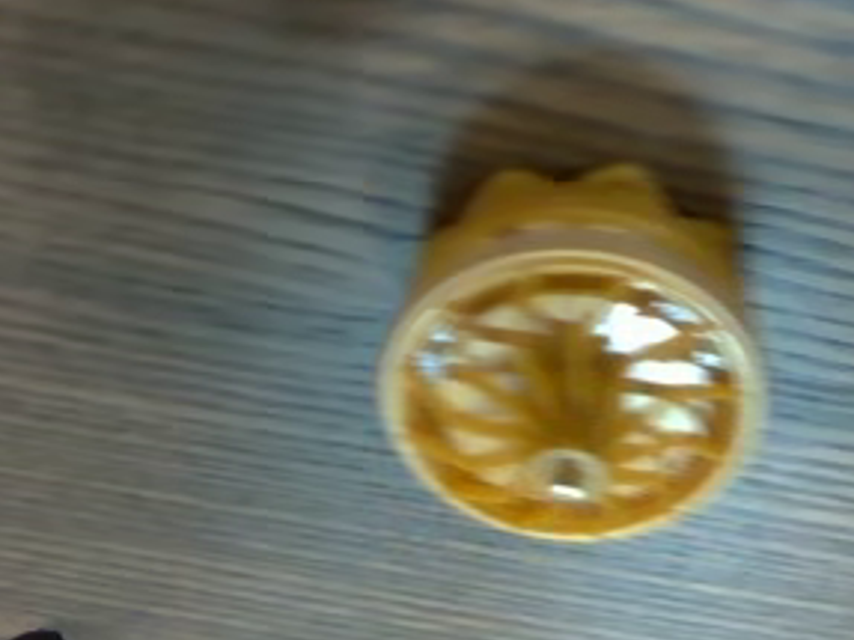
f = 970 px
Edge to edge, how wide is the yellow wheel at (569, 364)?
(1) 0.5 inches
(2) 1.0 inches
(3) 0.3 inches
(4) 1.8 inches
4
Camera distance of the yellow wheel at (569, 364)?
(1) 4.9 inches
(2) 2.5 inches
1
